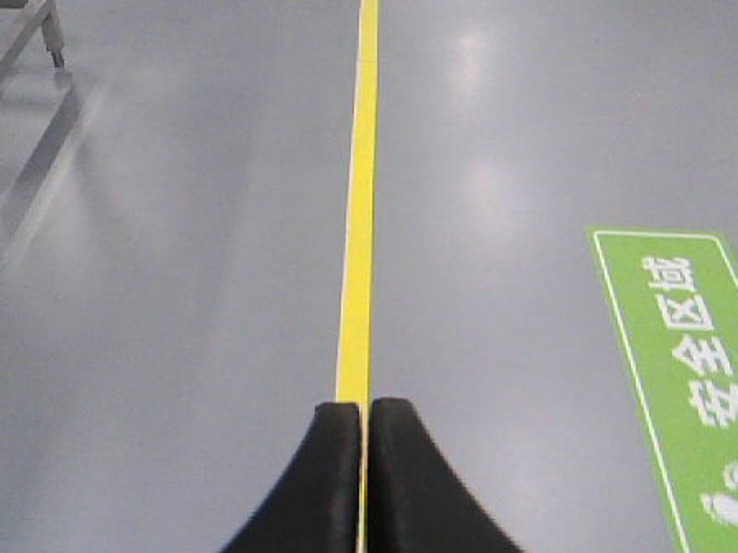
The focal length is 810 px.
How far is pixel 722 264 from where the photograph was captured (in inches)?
68.63

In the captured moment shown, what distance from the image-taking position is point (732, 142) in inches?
82.83

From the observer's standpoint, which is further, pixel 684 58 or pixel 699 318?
pixel 684 58

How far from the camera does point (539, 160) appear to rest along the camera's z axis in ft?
6.567

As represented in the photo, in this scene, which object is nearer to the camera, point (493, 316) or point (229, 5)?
point (493, 316)

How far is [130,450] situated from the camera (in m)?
1.232

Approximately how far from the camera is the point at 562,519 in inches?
46.31

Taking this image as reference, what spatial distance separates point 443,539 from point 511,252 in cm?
167.7

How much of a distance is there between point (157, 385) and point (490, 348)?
22.10 inches

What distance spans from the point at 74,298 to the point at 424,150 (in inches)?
36.05

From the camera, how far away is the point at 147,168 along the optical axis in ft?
6.248

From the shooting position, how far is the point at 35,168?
1.888m

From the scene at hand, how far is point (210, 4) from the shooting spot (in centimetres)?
256.8

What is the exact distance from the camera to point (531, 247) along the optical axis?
1.751 metres

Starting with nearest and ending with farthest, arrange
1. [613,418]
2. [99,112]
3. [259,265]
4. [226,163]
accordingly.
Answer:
[613,418], [259,265], [226,163], [99,112]

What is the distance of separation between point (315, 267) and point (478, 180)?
1.839ft

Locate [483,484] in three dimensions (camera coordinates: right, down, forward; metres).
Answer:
(0.168, 0.307, 1.211)

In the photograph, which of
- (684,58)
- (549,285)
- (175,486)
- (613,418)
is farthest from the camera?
(684,58)

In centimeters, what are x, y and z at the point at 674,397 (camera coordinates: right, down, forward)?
(50.0, 19.8, 135.2)

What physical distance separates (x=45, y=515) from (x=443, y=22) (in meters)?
1.926

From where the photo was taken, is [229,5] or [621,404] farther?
[229,5]

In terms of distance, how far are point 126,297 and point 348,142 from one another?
0.762 m

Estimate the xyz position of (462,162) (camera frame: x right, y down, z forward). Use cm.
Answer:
(22.7, -27.9, 198.0)
